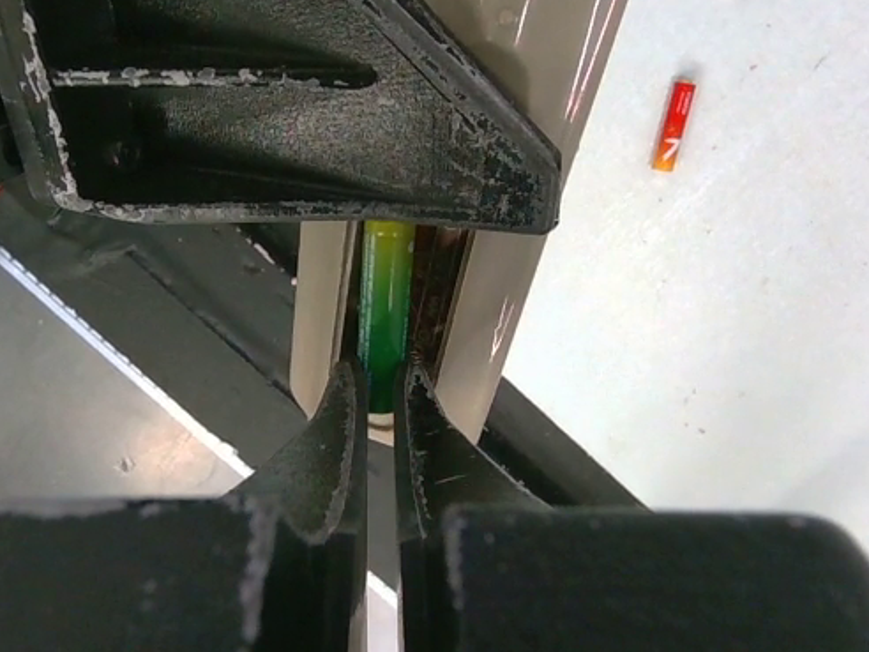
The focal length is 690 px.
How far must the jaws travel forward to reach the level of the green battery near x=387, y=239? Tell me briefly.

About 10 millimeters.

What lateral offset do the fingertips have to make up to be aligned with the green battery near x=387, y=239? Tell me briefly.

1 millimeter right or so.

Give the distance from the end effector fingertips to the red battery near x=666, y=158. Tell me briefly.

roughly 252 millimeters

